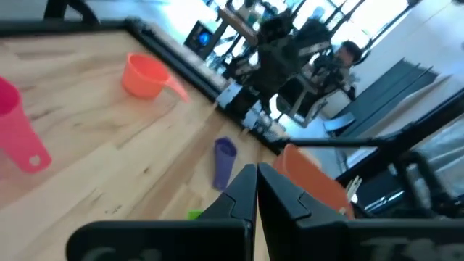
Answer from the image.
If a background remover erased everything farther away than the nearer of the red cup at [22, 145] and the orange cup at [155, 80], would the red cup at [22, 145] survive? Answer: yes
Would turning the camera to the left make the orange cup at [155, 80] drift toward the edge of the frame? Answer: no
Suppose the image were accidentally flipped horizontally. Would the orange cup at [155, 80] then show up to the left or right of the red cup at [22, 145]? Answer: left
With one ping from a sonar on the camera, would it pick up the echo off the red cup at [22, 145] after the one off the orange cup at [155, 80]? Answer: no
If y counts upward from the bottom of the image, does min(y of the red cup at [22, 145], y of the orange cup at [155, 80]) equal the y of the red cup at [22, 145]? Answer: yes
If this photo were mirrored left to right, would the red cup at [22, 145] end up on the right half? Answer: yes
